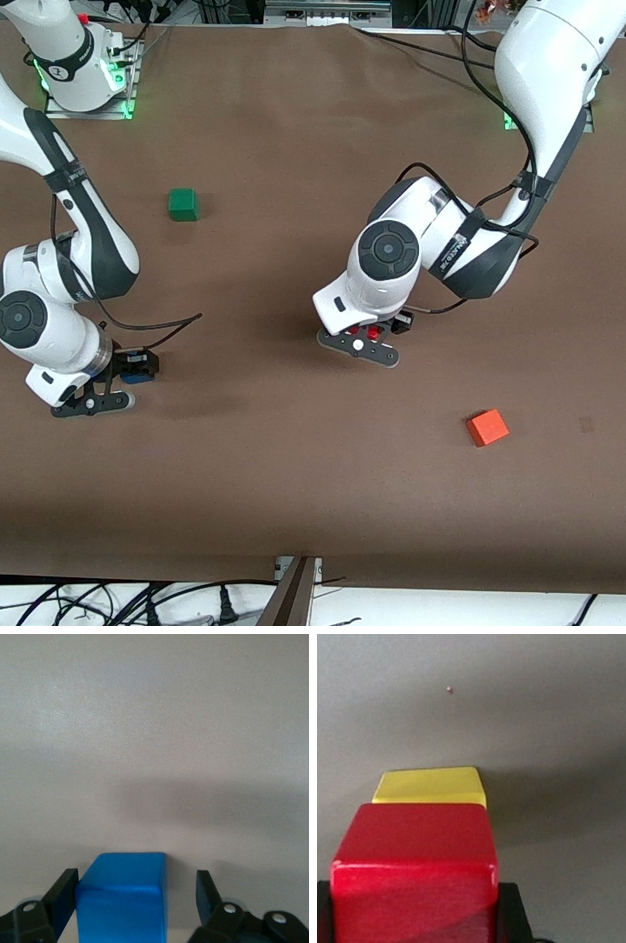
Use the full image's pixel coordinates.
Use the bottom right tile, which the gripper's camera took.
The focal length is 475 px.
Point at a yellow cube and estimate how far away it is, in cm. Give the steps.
Location: (428, 784)
Edge pixels: (379, 783), (483, 787)
Size in pixels = √((483 - 379)² + (787 - 783)²) = 104 px
Actual size ≈ 5.2 cm
Depth = focal length · actual size / size in pixels = 475 · 5.2 / 104 = 23.8 cm
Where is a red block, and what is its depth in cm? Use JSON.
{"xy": [414, 899], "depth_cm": 14.4}
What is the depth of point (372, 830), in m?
0.167
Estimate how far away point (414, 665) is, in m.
0.243
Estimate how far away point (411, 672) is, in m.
0.244
